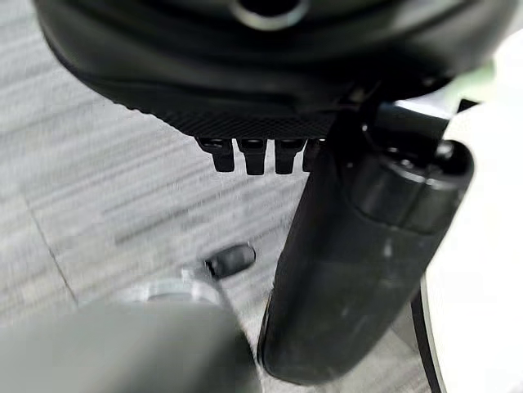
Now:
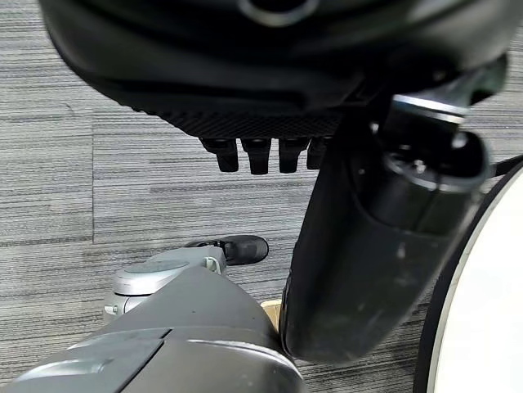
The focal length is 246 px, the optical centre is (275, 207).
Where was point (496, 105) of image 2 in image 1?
hidden
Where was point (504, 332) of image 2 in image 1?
[462, 257]
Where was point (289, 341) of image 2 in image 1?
on the gripper
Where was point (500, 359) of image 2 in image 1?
[466, 281]
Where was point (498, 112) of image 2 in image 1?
hidden
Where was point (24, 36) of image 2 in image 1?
out of view
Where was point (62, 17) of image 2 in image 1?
on the gripper
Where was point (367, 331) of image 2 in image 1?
on the gripper
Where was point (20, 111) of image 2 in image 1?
out of view
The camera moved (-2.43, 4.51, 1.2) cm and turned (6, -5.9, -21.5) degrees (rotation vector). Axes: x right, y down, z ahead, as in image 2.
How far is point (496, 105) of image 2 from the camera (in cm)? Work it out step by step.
In image 1: hidden, so can't triangulate
Depth ≈ 77.2 cm
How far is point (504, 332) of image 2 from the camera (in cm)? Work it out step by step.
In image 1: (462, 257)
Lens distortion: small
With the camera's turn undone = (462, 257) rotated by (-6, 5.9, 21.5) degrees = (473, 370)
Disparity in y = 370 − 332 = 38 px
Pixels from centre = 370 − 207 = 163 px
Depth = (focal length × move down − pixels from centre × move ahead) / disparity = (246 × 4.51 − 163 × 1.2) / 38 = (1109.46 − 195.6) / 38 = 913.86 / 38 = 24.0 cm
